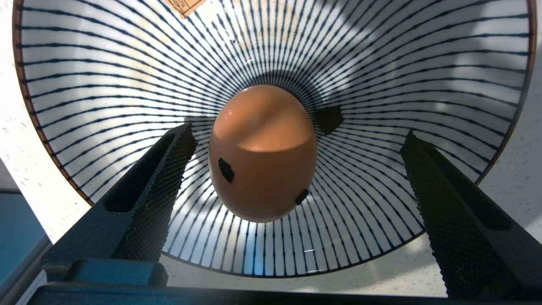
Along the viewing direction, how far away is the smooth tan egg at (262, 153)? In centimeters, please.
Approximately 9.5 centimeters
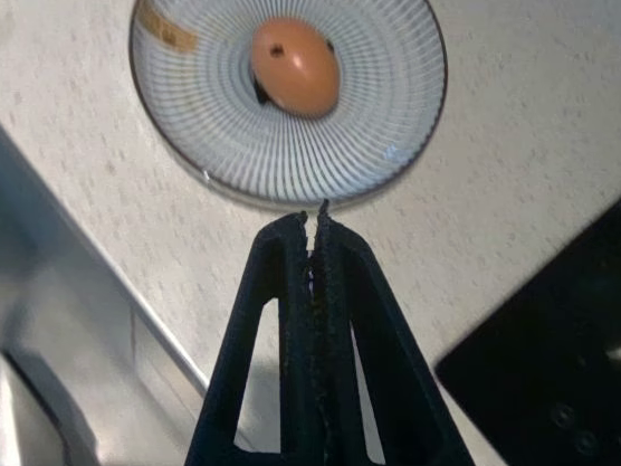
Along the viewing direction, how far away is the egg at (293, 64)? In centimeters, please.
Approximately 39.1 centimeters
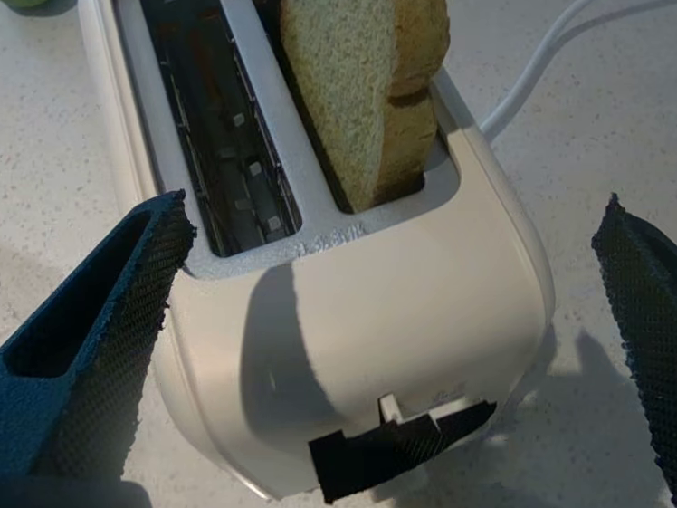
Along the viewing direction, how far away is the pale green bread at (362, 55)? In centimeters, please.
Approximately 16.5 centimeters
